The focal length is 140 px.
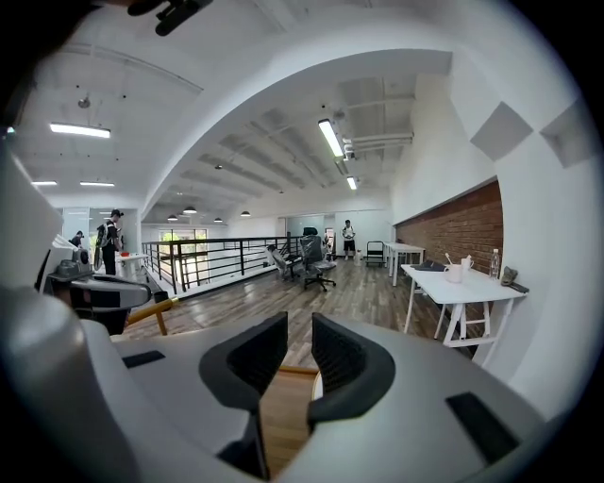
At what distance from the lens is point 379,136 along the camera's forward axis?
6.361 feet

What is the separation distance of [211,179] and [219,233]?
6.872 feet

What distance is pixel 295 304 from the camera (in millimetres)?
2033

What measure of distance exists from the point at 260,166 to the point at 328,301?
4.397 metres

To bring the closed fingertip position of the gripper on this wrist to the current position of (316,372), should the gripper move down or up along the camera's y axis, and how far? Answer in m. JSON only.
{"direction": "down", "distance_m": 0.273}

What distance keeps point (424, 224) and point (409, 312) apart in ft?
6.686

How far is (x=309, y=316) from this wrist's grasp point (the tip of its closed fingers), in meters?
1.802

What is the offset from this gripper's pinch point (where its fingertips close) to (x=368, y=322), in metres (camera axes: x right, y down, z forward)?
(0.822, 0.860, 1.347)

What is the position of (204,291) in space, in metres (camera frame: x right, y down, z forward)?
(-1.741, 0.849, 2.254)

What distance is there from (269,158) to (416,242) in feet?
15.040

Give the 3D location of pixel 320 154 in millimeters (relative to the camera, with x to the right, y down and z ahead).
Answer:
(620, -2668, 3738)

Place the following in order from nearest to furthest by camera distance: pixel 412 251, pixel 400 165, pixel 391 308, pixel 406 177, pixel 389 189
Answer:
pixel 391 308 < pixel 412 251 < pixel 406 177 < pixel 400 165 < pixel 389 189

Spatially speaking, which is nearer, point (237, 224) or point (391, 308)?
point (391, 308)

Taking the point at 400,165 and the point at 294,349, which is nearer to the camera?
the point at 294,349

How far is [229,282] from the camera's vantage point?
9.135 ft

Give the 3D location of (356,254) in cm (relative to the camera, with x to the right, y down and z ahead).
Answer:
(193.4, 32.4, 462.1)

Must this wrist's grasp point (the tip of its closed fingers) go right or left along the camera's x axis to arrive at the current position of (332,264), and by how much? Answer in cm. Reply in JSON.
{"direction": "right", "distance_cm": 64.7}

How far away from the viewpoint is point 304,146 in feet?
11.035

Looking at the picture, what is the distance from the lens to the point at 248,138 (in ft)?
9.249

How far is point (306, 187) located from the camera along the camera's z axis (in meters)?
5.701

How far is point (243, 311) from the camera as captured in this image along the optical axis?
1.772m

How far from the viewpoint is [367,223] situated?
16.902ft

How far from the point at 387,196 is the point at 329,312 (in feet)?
16.707

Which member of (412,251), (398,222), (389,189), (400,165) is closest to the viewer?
(412,251)

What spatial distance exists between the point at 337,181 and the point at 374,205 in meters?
1.726

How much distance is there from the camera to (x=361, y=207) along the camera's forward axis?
5137 mm

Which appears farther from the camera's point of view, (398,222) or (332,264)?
(398,222)
